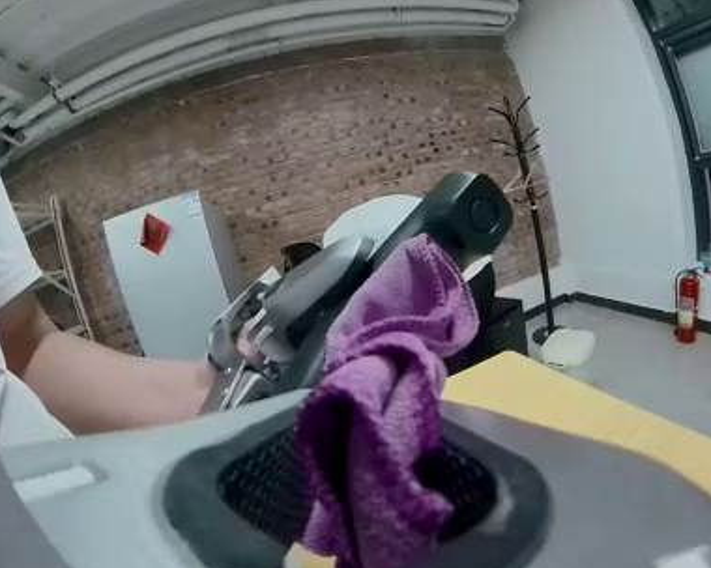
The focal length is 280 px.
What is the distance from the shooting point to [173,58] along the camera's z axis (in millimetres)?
1273

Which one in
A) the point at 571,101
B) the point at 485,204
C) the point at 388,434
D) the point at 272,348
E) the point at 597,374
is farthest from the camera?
the point at 571,101

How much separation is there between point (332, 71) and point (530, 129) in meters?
1.732

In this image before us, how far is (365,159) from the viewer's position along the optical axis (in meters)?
1.828

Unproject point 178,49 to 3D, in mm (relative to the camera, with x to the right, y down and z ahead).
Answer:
(-1135, -1452, 1258)

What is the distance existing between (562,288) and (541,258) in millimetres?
809

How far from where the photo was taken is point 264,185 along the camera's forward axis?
5.744 feet

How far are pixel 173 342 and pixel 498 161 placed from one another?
2509 mm

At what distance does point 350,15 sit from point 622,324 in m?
2.888

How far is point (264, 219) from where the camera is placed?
1.789 metres

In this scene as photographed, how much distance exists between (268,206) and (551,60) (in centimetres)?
243.3

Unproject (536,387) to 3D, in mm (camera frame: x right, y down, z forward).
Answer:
(401, 240, 554)

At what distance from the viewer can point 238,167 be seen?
1.701 metres

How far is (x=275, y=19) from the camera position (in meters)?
1.233

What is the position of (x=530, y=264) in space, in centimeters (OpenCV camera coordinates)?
(148.5, -14.7, 215.4)

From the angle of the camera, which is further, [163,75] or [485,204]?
[163,75]

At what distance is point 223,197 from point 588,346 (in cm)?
220.7

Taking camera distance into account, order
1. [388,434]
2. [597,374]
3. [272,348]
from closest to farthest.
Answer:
[388,434], [272,348], [597,374]

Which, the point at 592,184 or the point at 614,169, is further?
the point at 592,184

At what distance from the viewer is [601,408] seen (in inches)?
16.34

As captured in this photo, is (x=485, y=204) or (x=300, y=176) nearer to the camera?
(x=485, y=204)

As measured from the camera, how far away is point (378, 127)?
180.2 centimetres

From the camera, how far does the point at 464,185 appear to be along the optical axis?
0.486ft
